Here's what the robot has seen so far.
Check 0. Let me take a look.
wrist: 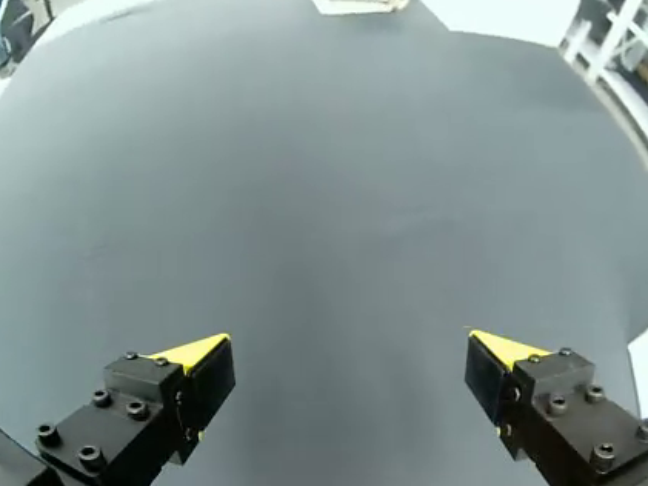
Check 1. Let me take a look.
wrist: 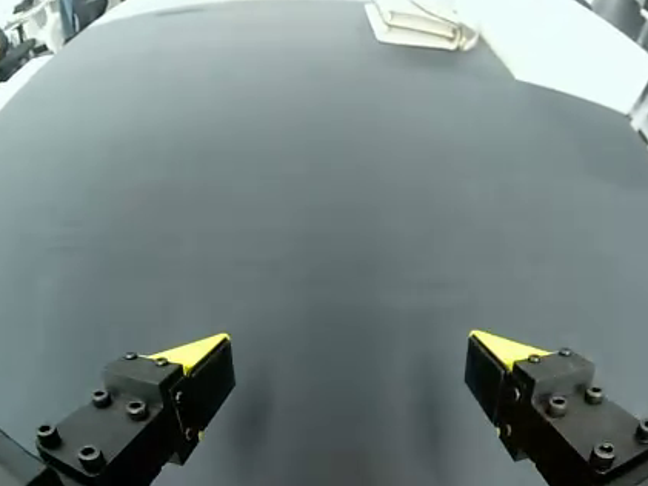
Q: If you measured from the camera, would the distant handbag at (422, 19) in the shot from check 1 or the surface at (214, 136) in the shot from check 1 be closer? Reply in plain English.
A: Of the distant handbag at (422, 19) in the shot from check 1 and the surface at (214, 136) in the shot from check 1, the one in front from the camera's view is the surface at (214, 136) in the shot from check 1.
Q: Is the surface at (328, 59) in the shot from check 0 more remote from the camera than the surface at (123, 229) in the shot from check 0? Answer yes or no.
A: Yes.
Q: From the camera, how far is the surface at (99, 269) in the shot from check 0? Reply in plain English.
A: Along the camera's viewing axis, the surface at (99, 269) in the shot from check 0 is 25.6 centimeters out.
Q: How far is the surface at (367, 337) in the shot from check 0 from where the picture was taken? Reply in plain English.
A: Measured from the camera, the surface at (367, 337) in the shot from check 0 is 24.5 centimeters away.
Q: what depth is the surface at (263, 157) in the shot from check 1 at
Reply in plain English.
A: Seen from the camera, the surface at (263, 157) in the shot from check 1 lies at a depth of 28.2 centimeters.
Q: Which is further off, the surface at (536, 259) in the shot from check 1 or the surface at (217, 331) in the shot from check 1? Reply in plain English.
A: Comparing how far the surface at (536, 259) in the shot from check 1 and the surface at (217, 331) in the shot from check 1 are from the camera, the farther is the surface at (536, 259) in the shot from check 1.
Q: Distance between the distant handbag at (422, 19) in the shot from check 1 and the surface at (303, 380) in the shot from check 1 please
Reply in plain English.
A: distance from the distant handbag at (422, 19) in the shot from check 1 to the surface at (303, 380) in the shot from check 1 is roughly 52.7 centimeters
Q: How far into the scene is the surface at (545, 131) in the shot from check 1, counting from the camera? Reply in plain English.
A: The camera depth at the surface at (545, 131) in the shot from check 1 is 33.3 centimeters.
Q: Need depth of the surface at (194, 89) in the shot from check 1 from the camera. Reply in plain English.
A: The range from the camera to the surface at (194, 89) in the shot from check 1 is 34.6 centimeters.
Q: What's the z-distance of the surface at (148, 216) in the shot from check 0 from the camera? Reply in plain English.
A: The surface at (148, 216) in the shot from check 0 has a depth from the camera of 28.3 centimeters.
